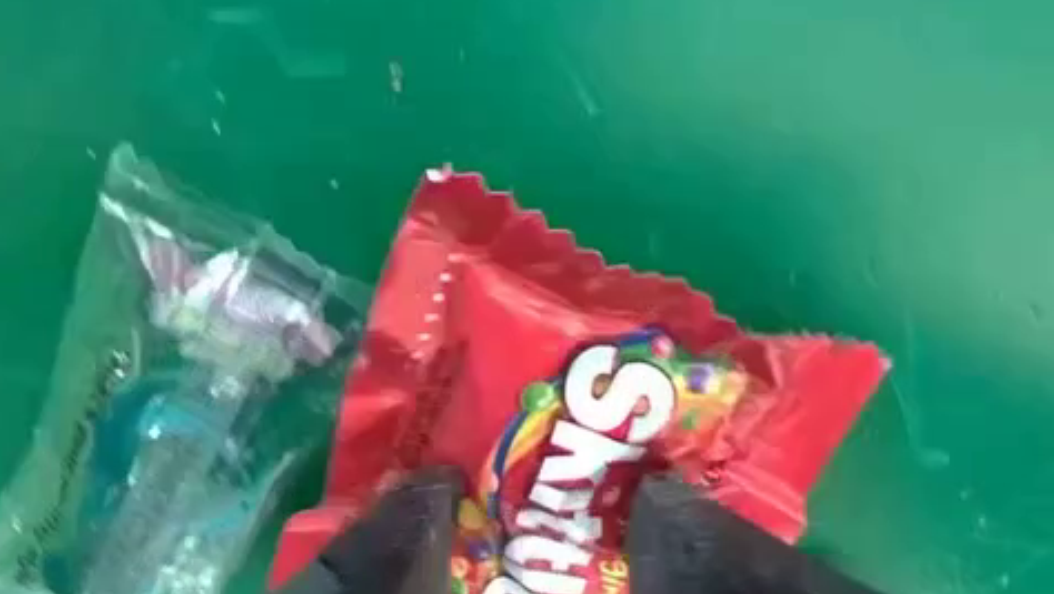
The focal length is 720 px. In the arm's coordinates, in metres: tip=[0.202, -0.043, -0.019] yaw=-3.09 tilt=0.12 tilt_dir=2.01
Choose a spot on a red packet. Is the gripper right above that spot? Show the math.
Red packet: pixel (559, 374)
Going straight down, the gripper lands at: (553, 503)
Error right in the picture ≈ -0.002 m
Error up in the picture ≈ 0.026 m
Picture right, in the arm's axes = (cos(yaw), sin(yaw)) = (cos(-3.09), sin(-3.09)) = (-0.999, -0.052)
Picture up, in the arm's axes = (-sin(yaw), cos(yaw)) = (0.052, -0.999)
Move = error right * picture right + error up * picture up = -0.002 * (-0.999, -0.052) + 0.026 * (0.052, -0.999) = (0.003, -0.026) m
Target = tip + move = (0.202, -0.043) + (0.003, -0.026) = (0.205, -0.069) m
Length of the move = sqrt(0.003^2 + (-0.026)^2) = 0.026 m
Lined up (within 0.02 m)? 0.026 >= 0.02, so no
